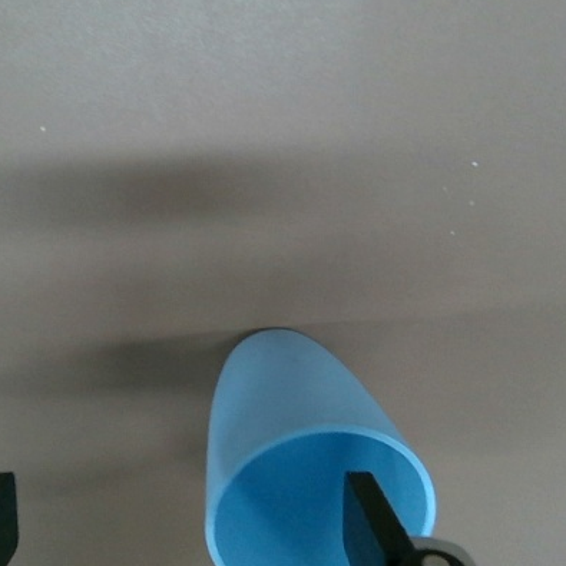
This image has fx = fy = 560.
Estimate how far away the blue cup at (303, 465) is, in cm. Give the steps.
True size ≈ 8.1 cm
Endpoints: (210, 550), (375, 401)
Apparent size = sqrt((375 - 210)^2 + (550 - 401)^2) = 222 px
Distance = focal length * true size / apparent size = 560 * 8.1 / 222 = 20.4 cm
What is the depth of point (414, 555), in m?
0.108
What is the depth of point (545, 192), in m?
0.267
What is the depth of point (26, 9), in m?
0.224
